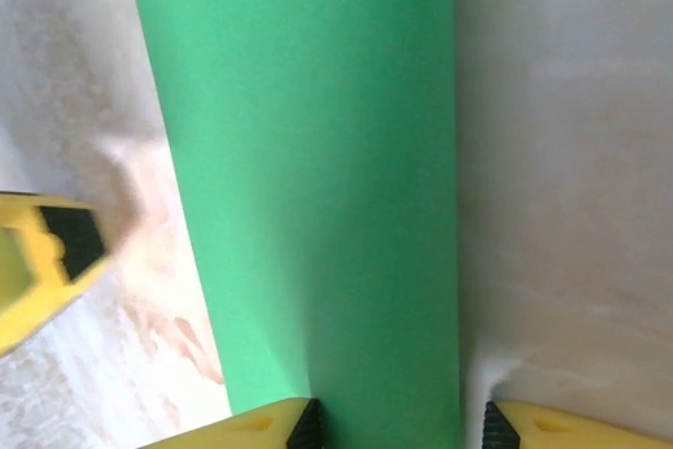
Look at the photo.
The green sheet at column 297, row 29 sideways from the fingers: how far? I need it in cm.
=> 1.7 centimeters left.
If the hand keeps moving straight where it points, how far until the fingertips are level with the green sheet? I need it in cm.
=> ~1.8 centimeters.
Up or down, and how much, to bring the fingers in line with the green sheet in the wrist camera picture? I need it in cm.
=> 6.6 centimeters up.
